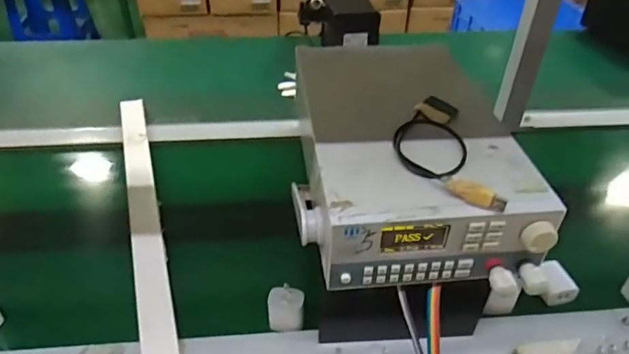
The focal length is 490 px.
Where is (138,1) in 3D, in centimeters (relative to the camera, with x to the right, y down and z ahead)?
(-75.6, -75.6, 212.0)

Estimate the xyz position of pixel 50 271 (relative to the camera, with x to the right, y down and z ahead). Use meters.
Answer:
(-0.578, 0.208, 1.082)

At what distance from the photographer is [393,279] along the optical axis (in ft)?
1.548

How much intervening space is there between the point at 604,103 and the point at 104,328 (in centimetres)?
129.1

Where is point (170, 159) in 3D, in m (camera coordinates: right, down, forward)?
(-0.247, -0.030, 0.847)

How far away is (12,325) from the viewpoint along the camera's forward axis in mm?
1045

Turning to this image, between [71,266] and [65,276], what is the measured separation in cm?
2.5

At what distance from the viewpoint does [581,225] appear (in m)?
1.259

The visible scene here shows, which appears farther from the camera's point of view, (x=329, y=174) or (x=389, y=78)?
(x=389, y=78)

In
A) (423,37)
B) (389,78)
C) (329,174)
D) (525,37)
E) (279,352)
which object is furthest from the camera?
(423,37)

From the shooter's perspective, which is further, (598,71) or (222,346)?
(598,71)

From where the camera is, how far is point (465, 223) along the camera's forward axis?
1.447 ft

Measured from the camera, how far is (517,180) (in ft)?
1.537

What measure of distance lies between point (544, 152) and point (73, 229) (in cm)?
115.5

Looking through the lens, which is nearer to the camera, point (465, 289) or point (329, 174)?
point (329, 174)

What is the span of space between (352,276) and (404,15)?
2.096m

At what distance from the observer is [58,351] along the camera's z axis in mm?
544

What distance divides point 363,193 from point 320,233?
0.057 meters

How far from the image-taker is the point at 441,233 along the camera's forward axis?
0.448 metres

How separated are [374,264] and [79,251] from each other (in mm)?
889

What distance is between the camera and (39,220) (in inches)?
41.35

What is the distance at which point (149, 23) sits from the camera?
86.04 inches

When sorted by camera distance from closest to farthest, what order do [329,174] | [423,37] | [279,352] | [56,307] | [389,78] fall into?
[329,174] < [279,352] < [389,78] < [56,307] < [423,37]
